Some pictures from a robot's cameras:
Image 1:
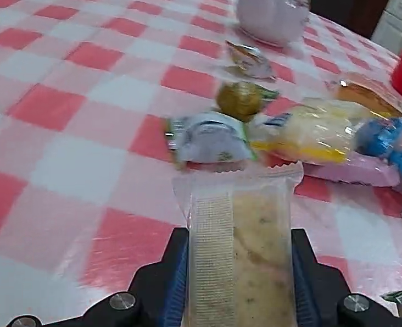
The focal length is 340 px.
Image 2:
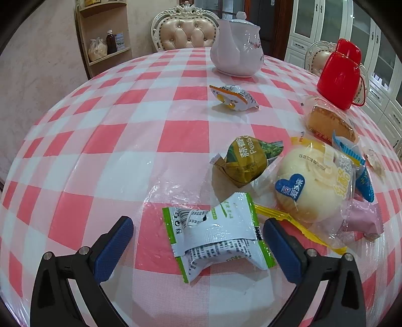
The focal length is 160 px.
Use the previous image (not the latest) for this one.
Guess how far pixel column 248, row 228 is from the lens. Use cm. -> 12.5
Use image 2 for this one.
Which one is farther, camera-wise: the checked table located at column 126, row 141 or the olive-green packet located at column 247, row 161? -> checked table
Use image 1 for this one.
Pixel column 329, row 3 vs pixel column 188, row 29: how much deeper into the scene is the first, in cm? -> 205.6
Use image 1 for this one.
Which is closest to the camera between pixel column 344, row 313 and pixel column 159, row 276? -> pixel column 344, row 313
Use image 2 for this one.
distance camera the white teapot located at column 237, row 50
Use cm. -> 24.7
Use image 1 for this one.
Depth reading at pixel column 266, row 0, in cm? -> 50.4
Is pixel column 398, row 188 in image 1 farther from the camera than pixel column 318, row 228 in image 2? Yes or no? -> yes
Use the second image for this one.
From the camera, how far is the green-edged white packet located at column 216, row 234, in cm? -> 8.8
